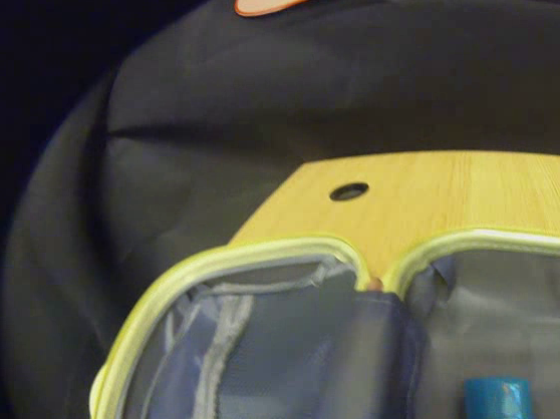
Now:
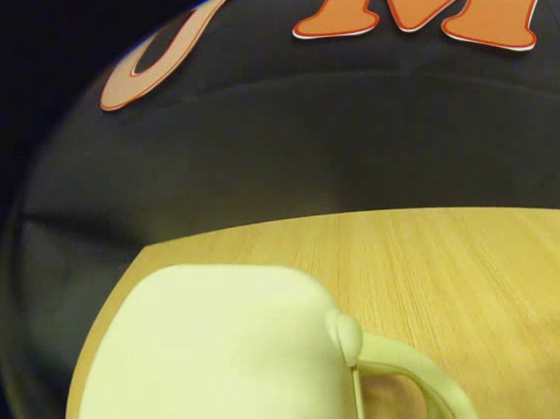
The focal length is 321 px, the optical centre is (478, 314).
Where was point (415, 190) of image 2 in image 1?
out of view
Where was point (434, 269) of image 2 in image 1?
out of view
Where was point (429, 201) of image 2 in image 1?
out of view
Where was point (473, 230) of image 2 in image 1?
out of view
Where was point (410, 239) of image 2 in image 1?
out of view
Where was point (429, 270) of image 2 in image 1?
out of view
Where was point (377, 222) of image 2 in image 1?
out of view
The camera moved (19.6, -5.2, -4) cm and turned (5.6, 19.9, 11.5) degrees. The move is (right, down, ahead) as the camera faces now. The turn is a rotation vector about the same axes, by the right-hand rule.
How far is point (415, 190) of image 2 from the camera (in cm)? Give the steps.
Match in image 1: out of view, so can't triangulate
Depth: about 55.3 cm
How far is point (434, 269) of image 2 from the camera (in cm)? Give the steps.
Match in image 1: out of view, so can't triangulate
Depth: about 51.3 cm
